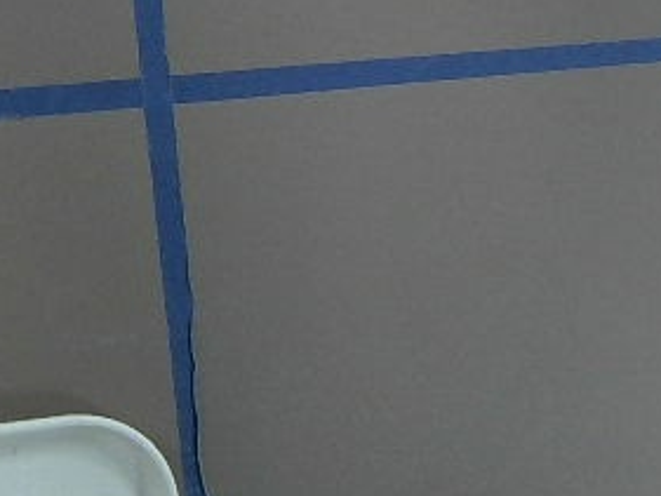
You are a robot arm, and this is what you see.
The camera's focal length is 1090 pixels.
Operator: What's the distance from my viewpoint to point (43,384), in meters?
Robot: Somewhere near 0.363 m.
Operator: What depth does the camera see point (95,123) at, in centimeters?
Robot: Somewhere near 36.3 cm.
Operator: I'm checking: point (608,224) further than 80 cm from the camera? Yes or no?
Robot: no
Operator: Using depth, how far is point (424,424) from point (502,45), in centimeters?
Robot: Straight line: 14.7 cm.
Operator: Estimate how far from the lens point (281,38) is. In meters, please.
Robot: Close to 0.385 m.
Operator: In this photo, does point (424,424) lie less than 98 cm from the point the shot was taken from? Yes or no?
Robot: yes
